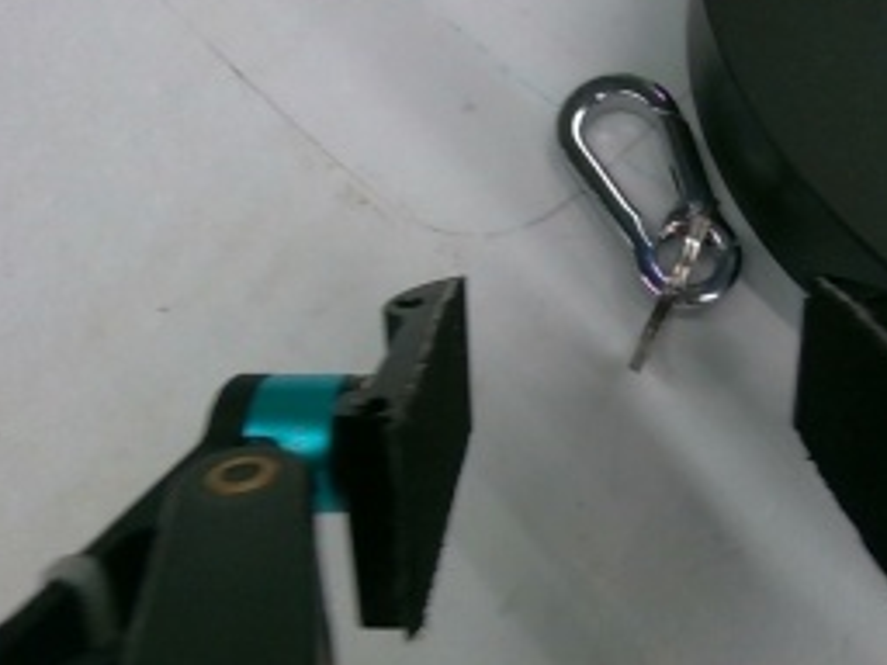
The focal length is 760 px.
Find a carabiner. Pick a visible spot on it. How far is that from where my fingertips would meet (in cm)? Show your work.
Where the fingertips would meet: pixel (616, 351), depth ≈ 11.2 cm
Carabiner: pixel (615, 91), depth ≈ 14.4 cm
Forward = object depth - fingertip depth = 14.4 - 11.2 = 3.2 cm
Right of the fingertips ≈ 0.2 cm
Down from the fingertips ≈ -4.8 cm
Distance = √(forward² + right² + down²) = √(3.2² + 0.2² + (-4.8)²) = 5.8 cm
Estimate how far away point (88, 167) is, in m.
0.151
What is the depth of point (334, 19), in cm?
15.6
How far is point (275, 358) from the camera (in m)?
0.138
